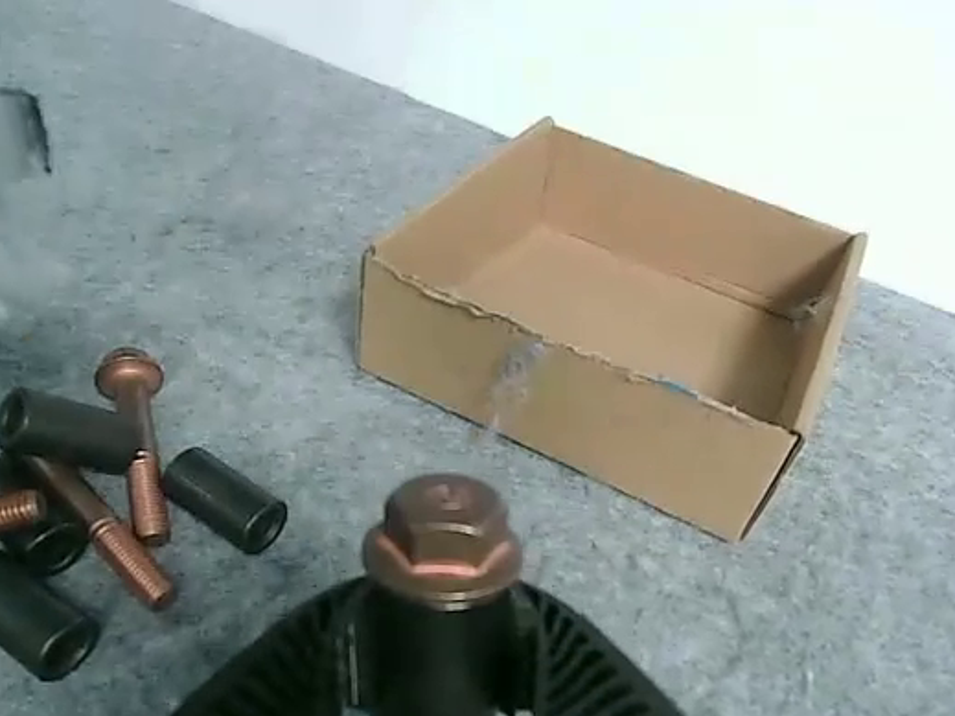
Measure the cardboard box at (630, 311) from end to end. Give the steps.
True size ≈ 15.0 cm
Opposite edges: (416, 213), (819, 398)
Size in the image = √((819 - 416)² + (398 - 213)²) = 443 px
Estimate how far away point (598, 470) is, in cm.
27.5
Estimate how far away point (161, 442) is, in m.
0.26
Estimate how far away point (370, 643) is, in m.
0.11
